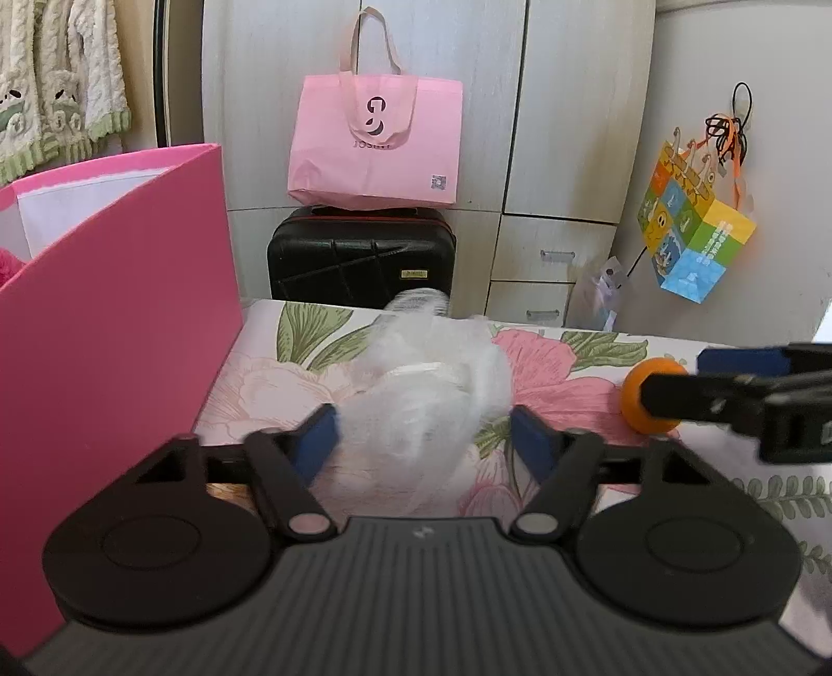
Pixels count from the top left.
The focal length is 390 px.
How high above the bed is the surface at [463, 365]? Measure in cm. 5.2
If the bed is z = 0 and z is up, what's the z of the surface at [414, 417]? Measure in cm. 4.4
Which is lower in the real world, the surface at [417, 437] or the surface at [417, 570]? surface at [417, 437]
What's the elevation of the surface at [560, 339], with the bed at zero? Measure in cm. 0.0
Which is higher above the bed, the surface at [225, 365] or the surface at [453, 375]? surface at [453, 375]
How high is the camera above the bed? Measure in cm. 14.1
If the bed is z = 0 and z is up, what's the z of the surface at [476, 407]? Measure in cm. 4.3
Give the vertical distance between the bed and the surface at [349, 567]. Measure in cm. 8.2
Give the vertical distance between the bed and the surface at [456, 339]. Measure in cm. 5.3
